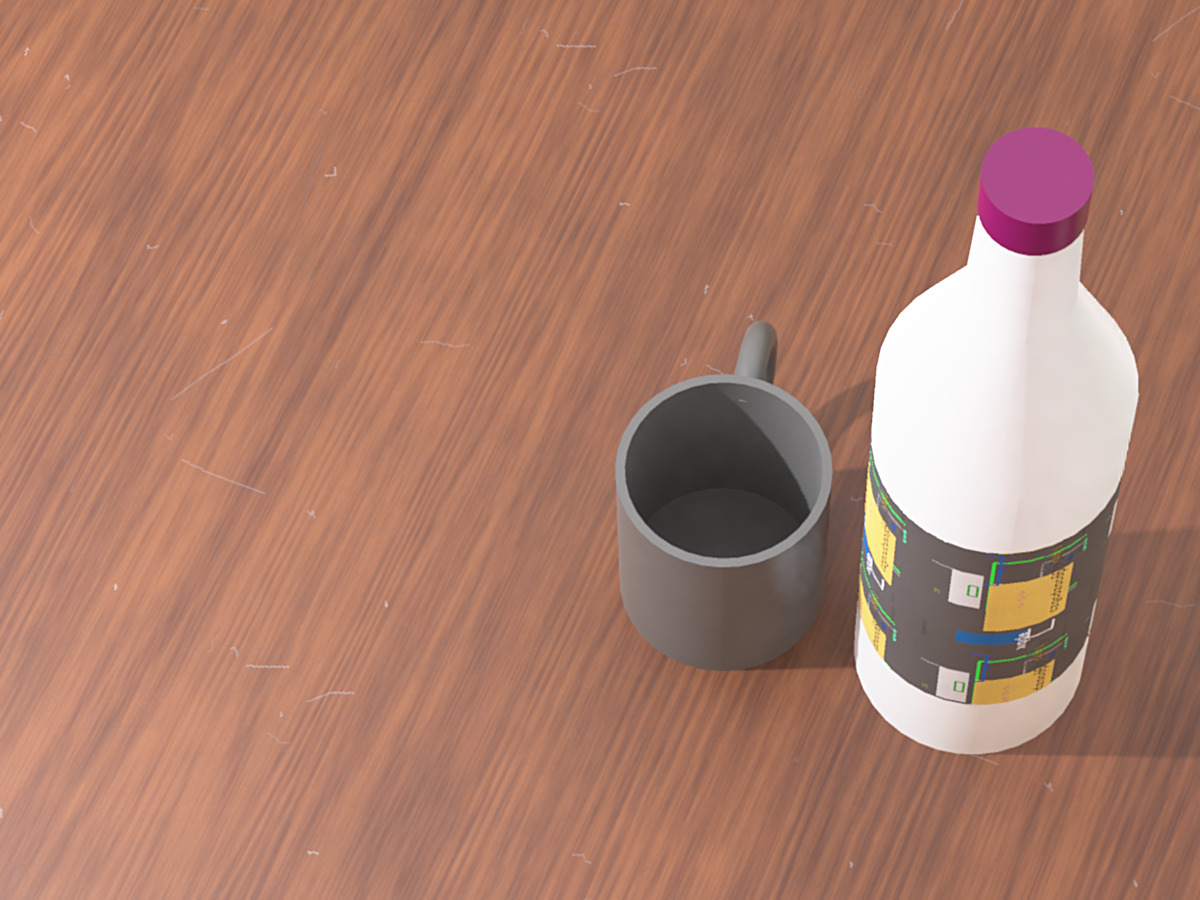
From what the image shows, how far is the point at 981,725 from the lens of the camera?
129.0 centimetres

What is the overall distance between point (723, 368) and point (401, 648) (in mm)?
151

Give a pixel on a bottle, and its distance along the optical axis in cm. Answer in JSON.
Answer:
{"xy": [995, 468], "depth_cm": 114.0}

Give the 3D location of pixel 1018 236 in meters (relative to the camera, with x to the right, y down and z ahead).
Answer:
(0.111, -0.057, 1.063)

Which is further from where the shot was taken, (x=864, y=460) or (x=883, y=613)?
(x=864, y=460)

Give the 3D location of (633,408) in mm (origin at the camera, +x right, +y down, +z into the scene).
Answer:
(12, -14, 1373)

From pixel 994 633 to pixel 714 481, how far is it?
0.154 meters

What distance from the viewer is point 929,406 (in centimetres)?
114.0

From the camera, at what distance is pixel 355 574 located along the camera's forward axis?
1346 millimetres

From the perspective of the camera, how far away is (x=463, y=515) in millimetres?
1356

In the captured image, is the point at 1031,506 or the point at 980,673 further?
the point at 980,673

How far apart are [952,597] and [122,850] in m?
0.291

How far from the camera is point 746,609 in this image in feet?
4.221

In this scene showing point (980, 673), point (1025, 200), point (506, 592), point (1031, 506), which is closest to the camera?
point (1025, 200)

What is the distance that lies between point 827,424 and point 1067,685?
0.134 m

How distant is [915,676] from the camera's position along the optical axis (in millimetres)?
1272

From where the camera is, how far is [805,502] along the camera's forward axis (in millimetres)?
1327

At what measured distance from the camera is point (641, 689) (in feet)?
4.346
